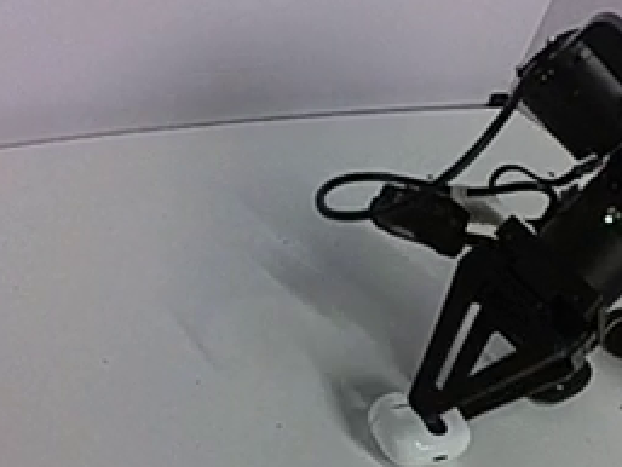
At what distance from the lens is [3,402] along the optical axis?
389 mm

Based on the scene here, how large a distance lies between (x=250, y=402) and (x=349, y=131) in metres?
0.36

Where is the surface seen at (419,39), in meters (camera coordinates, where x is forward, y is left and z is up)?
(0.815, -0.106, 0.197)

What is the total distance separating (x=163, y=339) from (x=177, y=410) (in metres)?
0.05

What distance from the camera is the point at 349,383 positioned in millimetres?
469

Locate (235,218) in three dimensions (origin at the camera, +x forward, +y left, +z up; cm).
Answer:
(58.0, 5.3, 1.0)

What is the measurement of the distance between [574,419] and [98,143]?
1.305 feet

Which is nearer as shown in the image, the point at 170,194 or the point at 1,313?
the point at 1,313

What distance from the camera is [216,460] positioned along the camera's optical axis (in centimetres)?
39.4

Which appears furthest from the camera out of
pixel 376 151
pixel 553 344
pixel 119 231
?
pixel 376 151

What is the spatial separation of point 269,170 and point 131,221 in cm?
14.2

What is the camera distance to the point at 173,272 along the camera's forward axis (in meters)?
0.51

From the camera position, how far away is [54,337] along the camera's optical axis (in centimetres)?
43.7

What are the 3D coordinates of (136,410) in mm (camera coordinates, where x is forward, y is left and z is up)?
(409, 91, -88)

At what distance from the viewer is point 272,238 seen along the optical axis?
572 mm

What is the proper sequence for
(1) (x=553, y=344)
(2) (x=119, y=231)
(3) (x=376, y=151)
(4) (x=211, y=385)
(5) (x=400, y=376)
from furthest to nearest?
1. (3) (x=376, y=151)
2. (2) (x=119, y=231)
3. (5) (x=400, y=376)
4. (4) (x=211, y=385)
5. (1) (x=553, y=344)

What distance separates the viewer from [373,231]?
0.61 meters

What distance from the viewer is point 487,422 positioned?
0.47 meters

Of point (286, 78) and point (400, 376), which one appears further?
point (286, 78)

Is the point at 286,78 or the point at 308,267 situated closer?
the point at 308,267

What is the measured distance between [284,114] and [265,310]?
0.31m

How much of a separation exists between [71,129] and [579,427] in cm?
44.0

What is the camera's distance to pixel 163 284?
1.638 ft
